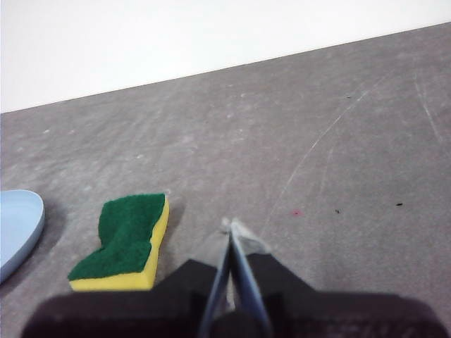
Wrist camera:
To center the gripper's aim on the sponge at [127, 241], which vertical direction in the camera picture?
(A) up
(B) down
(B) down
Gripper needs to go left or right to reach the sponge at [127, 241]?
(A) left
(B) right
(A) left
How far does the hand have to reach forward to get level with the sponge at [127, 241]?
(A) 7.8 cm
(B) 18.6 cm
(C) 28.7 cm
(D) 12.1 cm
(D) 12.1 cm
